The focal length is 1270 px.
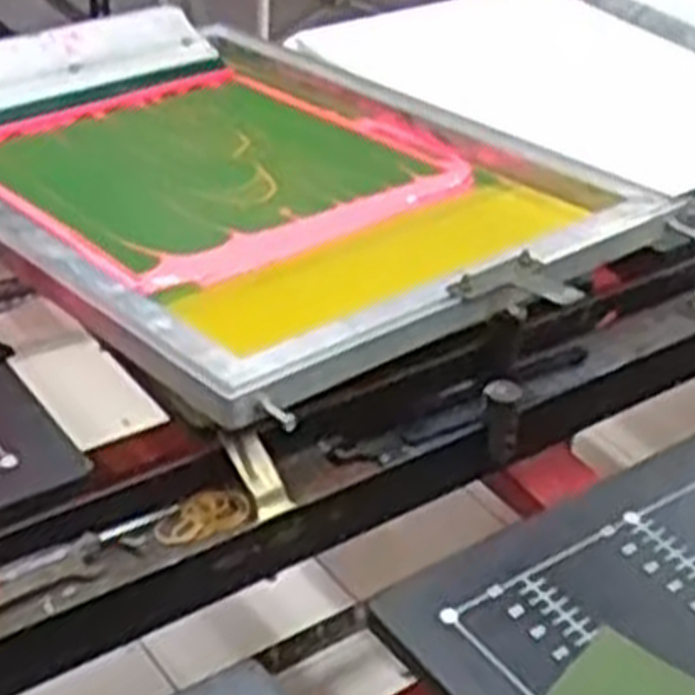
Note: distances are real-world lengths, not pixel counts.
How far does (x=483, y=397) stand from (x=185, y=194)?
38.2 cm

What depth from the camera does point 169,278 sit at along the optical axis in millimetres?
972

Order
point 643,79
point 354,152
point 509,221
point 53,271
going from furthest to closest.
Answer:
point 643,79
point 354,152
point 509,221
point 53,271

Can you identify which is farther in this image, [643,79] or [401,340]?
[643,79]

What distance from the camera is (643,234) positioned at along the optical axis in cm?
102.4

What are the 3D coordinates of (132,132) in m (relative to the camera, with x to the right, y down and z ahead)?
(-0.201, -0.201, 1.202)

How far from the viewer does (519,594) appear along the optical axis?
780 mm

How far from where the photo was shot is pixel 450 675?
0.726 m

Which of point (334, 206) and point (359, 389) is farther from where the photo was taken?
point (334, 206)

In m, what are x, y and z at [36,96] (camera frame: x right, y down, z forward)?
(-0.296, -0.239, 1.231)

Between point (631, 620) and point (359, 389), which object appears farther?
point (359, 389)

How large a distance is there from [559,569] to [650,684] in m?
0.097

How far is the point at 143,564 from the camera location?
787 millimetres

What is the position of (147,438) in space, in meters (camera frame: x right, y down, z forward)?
(-0.145, 0.066, 0.927)

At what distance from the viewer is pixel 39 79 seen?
1241mm

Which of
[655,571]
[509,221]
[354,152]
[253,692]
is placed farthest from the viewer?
[354,152]

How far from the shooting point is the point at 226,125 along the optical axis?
4.012ft

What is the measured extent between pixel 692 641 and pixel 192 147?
65.8cm

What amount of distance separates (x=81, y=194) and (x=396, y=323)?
35.3 centimetres

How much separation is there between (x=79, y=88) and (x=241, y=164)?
0.208 m

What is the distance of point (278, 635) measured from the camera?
172.1 centimetres

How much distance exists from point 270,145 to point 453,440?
16.97 inches

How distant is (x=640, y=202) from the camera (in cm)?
102.3
